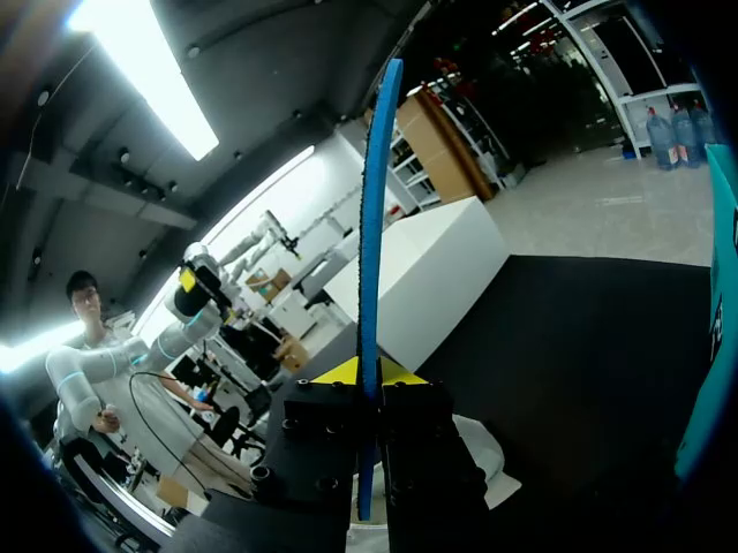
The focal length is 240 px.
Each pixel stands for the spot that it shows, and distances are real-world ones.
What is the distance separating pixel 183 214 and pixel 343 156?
11.074 feet

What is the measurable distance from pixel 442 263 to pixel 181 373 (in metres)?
5.502

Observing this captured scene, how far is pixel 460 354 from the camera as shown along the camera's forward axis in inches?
13.42

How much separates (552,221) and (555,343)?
1.884 metres

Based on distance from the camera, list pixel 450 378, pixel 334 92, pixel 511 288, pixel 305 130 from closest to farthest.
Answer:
pixel 450 378 → pixel 511 288 → pixel 334 92 → pixel 305 130

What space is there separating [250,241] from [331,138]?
4042 mm

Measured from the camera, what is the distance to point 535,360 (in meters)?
0.235

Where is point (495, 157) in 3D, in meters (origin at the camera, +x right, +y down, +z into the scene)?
(1.664, -1.507, 2.674)

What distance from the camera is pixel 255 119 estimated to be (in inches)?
129.01

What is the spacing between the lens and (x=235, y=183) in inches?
163.02

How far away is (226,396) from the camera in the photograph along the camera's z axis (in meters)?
2.040

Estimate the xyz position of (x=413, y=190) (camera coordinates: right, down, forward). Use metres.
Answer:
(0.947, -1.735, 5.018)

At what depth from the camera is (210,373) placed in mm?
1772

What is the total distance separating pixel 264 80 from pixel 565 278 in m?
3.965

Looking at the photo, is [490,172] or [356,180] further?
[356,180]

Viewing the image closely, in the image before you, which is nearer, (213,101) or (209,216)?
(213,101)

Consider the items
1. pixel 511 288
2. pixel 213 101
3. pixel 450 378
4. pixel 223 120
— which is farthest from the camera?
pixel 223 120

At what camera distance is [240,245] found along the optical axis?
143.0cm

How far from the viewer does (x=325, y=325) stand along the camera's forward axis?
3498mm

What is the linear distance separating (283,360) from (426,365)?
8.386 feet

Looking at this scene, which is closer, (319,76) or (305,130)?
(319,76)

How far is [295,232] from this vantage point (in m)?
4.557

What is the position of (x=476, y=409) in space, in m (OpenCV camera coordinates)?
(0.131, 0.169, 0.243)
